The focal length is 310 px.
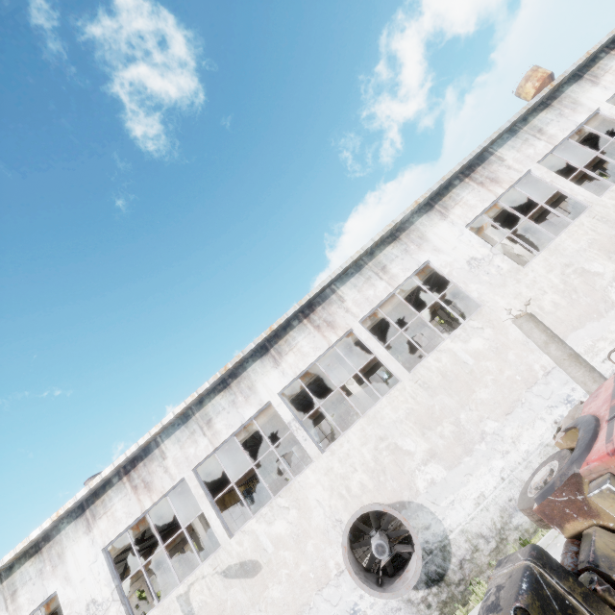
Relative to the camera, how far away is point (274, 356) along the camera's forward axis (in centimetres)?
1200

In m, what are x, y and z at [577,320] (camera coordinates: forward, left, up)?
(10.30, -9.03, -0.43)

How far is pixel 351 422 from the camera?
35.0m

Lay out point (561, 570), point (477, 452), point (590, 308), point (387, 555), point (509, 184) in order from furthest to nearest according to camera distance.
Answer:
point (509, 184)
point (590, 308)
point (477, 452)
point (387, 555)
point (561, 570)

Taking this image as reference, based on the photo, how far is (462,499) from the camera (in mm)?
9312

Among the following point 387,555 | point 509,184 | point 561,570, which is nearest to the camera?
point 561,570

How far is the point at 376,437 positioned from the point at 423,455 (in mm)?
1530

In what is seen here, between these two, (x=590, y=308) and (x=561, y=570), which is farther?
(x=590, y=308)

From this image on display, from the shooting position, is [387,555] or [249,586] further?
[249,586]

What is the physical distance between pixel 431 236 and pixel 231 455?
21074 mm

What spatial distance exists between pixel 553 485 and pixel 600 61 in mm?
18825

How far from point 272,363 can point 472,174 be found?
37.4 feet

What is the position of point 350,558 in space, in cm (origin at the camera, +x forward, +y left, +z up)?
(904, -126, -739)

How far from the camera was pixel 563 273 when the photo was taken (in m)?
10.9

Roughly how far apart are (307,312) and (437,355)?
5062mm

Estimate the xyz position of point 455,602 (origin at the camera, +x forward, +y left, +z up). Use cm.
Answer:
(856, -411, -823)

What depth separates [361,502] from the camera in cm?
980

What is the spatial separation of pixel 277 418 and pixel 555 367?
19451mm

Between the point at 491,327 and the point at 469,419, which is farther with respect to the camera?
the point at 491,327

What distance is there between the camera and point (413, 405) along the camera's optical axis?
1045 centimetres

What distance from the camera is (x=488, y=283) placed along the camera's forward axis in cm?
1129

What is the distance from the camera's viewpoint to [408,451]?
10.0m

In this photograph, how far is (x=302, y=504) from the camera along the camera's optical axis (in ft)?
33.2
